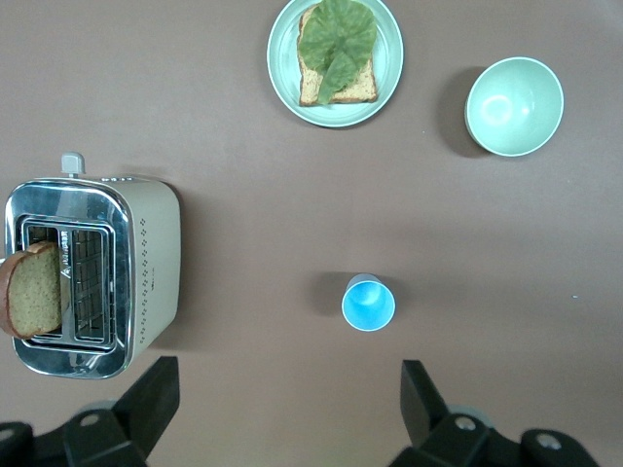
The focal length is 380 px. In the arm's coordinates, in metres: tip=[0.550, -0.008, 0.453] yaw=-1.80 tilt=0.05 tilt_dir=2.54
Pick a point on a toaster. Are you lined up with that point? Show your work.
Toaster: pixel (113, 226)
Where the gripper would land: (313, 239)
Gap right in the image ~ -0.229 m
Gap up in the image ~ 0.043 m
Image right, in the arm's axes = (cos(yaw), sin(yaw)) = (cos(-1.80), sin(-1.80)) = (-0.227, -0.974)
Image up, in the arm's axes = (-sin(yaw), cos(yaw)) = (0.974, -0.227)
Move = gap right * image right + gap up * image up = -0.229 * (-0.227, -0.974) + 0.043 * (0.974, -0.227) = (0.094, 0.213) m
Goal = tip + move = (0.550, -0.008) + (0.094, 0.213) = (0.644, 0.205) m
Distance to move = sqrt(0.094**2 + 0.213**2) = 0.233 m
Lined up (within 0.02 m)? 0.233 >= 0.02, so no
